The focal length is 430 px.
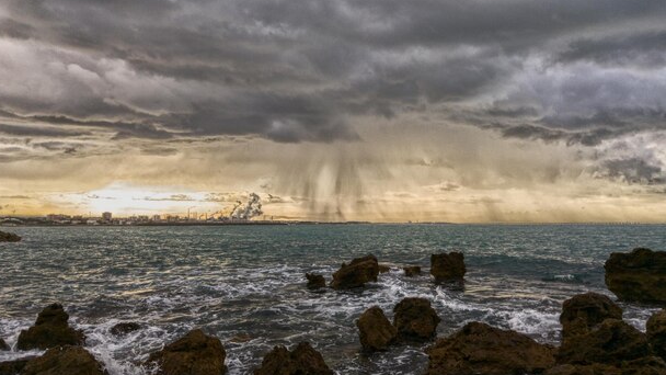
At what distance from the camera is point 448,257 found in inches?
2083

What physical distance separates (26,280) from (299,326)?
129 feet

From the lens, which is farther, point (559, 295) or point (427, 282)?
point (427, 282)

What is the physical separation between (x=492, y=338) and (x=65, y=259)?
269 feet

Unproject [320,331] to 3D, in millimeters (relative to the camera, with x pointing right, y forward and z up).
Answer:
(-816, 28029, -9349)

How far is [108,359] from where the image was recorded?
70.0 feet

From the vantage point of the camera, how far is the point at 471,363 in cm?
1999

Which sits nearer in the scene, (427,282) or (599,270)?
(427,282)

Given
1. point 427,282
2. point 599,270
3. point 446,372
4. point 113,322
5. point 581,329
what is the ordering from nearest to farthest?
point 446,372 → point 581,329 → point 113,322 → point 427,282 → point 599,270

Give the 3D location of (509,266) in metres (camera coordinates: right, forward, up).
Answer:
(26.83, 65.49, -12.08)

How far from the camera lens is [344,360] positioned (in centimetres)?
2226

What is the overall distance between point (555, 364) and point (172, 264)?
62.4 m

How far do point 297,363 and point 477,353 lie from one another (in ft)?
27.7

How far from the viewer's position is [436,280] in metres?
51.1

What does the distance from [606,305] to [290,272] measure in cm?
3953

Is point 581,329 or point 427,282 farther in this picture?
point 427,282

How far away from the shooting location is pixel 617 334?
60.6 ft

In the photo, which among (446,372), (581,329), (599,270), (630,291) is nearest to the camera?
(446,372)

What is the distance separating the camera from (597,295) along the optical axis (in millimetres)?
27738

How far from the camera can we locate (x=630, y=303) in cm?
3648

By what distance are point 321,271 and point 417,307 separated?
3505 cm

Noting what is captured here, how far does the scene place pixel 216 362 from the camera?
65.0ft

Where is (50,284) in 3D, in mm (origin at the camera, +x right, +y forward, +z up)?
(-30916, 47471, -10653)
